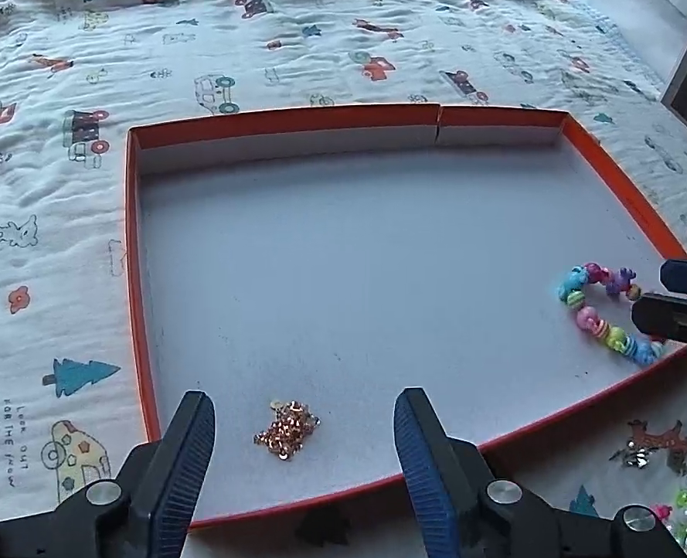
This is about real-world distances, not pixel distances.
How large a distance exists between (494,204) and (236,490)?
0.212 m

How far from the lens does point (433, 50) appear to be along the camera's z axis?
394mm

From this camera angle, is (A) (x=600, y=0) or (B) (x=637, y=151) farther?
(A) (x=600, y=0)

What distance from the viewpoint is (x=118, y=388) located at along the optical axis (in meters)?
0.169

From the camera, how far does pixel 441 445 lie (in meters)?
0.092

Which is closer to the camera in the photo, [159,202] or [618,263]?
[159,202]

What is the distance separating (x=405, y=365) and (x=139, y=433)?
11.1 centimetres

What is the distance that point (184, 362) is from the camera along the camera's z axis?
18.0 centimetres

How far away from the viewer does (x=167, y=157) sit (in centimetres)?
23.4

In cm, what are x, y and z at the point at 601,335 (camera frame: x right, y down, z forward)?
(13.5, 2.9, 22.0)

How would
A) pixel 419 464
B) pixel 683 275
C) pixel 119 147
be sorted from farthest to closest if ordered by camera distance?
pixel 119 147, pixel 683 275, pixel 419 464

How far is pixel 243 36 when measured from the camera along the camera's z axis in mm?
347

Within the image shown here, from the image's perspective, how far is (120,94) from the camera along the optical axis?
0.907 feet

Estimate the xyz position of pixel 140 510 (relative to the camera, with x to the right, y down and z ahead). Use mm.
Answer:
(-34, 40, 69)

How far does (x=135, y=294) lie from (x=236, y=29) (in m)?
0.287

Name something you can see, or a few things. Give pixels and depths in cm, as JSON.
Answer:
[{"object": "small silver charm", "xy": [637, 457], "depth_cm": 18.7}]

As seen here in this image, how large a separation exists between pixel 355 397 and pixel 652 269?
22.4 centimetres

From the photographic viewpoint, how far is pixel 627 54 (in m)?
0.528
